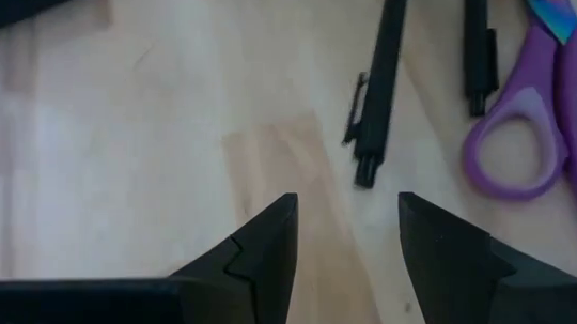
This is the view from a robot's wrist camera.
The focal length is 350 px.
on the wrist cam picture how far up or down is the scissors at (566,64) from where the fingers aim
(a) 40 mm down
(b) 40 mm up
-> (b) 40 mm up
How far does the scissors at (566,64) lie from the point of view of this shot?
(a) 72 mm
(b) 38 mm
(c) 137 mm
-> (c) 137 mm
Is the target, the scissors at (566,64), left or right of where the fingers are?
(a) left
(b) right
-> (b) right
